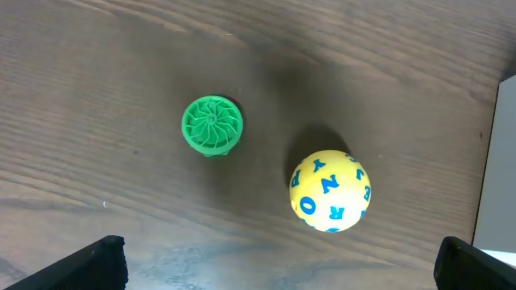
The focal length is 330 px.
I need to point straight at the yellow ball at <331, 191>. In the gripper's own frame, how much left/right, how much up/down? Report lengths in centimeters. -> right 4.0 centimeters, down 6.7 centimeters
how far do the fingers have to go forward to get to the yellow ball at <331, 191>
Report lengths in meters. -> 0.127 meters
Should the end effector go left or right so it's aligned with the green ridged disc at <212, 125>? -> left
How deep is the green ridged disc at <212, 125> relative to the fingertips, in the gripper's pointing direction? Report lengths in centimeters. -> 18.2 centimeters
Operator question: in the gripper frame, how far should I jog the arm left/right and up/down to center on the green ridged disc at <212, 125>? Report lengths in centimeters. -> left 5.4 centimeters, down 3.9 centimeters
